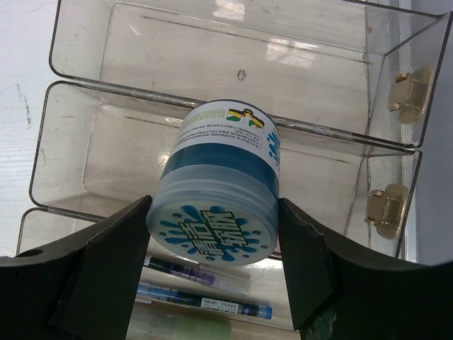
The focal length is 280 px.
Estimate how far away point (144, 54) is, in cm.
22.0
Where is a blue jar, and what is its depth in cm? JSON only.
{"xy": [223, 178], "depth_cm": 11.8}
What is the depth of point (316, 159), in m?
0.222
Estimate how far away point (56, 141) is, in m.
0.225
